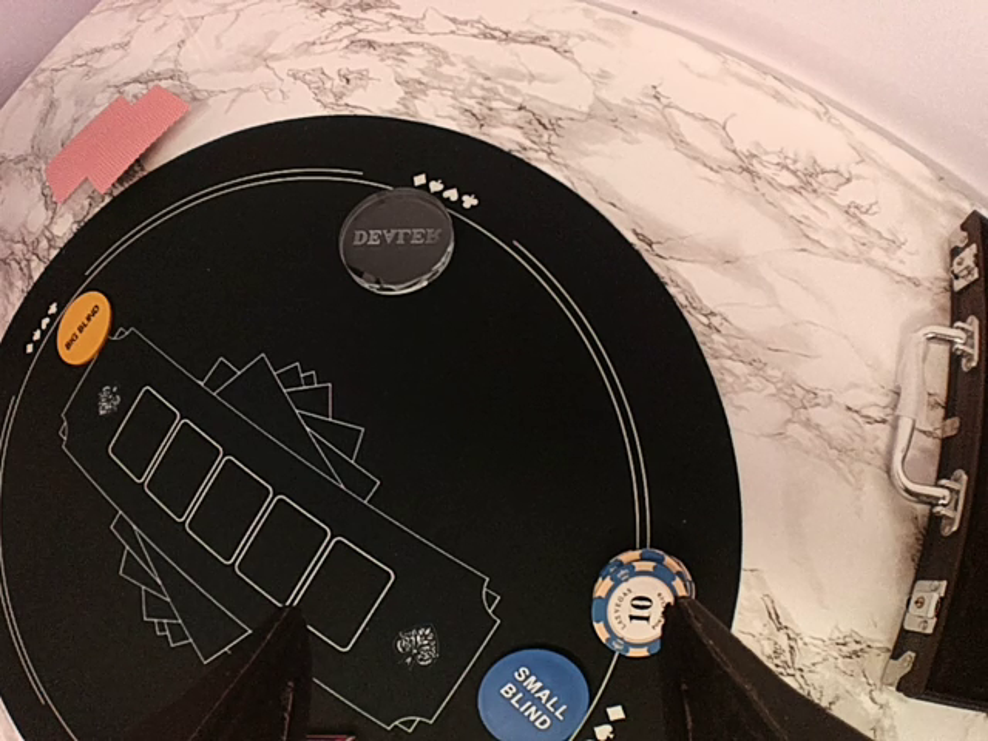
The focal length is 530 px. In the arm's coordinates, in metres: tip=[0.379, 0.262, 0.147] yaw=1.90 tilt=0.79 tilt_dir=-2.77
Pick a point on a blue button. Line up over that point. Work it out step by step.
Blue button: pixel (533, 698)
Where the gripper would land: (498, 585)
Error right in the image ≈ 0.014 m
Error up in the image ≈ -0.052 m
Image right, in the arm's axes = (cos(yaw), sin(yaw)) = (cos(1.90), sin(1.90)) = (-0.323, 0.946)
Image up, in the arm's axes = (-sin(yaw), cos(yaw)) = (-0.946, -0.323)
Move = error right × image right + error up × image up = 0.014 × (-0.323, 0.946) + (-0.052) × (-0.946, -0.323) = (0.045, 0.030) m
Target = tip + move = (0.379, 0.262) + (0.045, 0.030) = (0.424, 0.292) m
Distance to move = √(0.045² + 0.030²) = 0.054 m
Lined up already (within 0.02 m)? 0.054 ≥ 0.02, so no
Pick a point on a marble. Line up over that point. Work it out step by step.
Marble: pixel (791, 227)
Where the gripper would land: (498, 585)
Error right in the image ≈ 0.177 m
Error up in the image ≈ 0.181 m
Image right, in the arm's axes = (cos(yaw), sin(yaw)) = (cos(1.90), sin(1.90)) = (-0.323, 0.946)
Image up, in the arm's axes = (-sin(yaw), cos(yaw)) = (-0.946, -0.323)
Move = error right × image right + error up × image up = 0.177 × (-0.323, 0.946) + 0.181 × (-0.946, -0.323) = (-0.228, 0.109) m
Target = tip + move = (0.379, 0.262) + (-0.228, 0.109) = (0.151, 0.371) m
Distance to move = √((-0.228)² + 0.109²) = 0.253 m
Lined up already (within 0.02 m)? 0.253 ≥ 0.02, so no
